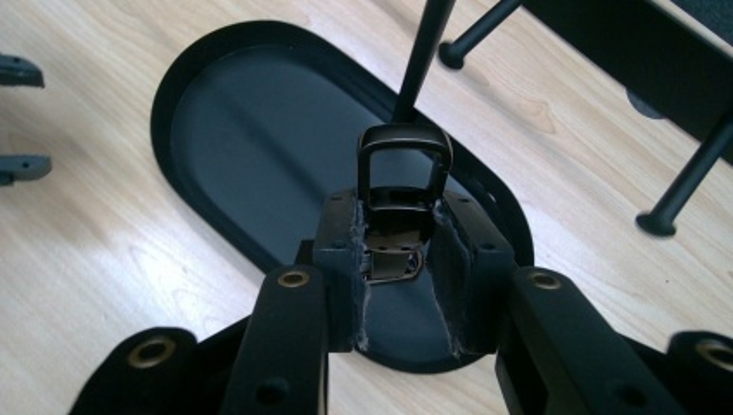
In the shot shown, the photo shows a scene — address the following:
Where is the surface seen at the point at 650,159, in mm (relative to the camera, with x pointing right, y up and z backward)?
(234, 40, -304)

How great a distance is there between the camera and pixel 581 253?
0.288 metres

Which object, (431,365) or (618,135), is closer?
(431,365)

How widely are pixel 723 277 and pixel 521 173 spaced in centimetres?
17.7

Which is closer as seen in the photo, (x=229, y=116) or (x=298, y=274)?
(x=298, y=274)

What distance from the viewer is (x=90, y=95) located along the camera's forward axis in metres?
0.286

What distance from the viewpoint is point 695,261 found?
0.292m

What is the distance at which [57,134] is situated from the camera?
28.0 centimetres

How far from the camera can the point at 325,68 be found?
29.5 cm

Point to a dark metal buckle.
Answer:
(403, 185)

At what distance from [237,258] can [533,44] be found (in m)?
0.297

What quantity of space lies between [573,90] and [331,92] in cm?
20.1

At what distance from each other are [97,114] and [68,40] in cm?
6.8

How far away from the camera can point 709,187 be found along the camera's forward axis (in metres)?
0.304

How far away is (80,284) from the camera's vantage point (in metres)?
0.262

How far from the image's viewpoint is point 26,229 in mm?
267

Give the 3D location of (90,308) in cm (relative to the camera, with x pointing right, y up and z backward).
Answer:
(-19.2, -7.0, -26.0)

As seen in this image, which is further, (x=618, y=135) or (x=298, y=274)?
(x=618, y=135)
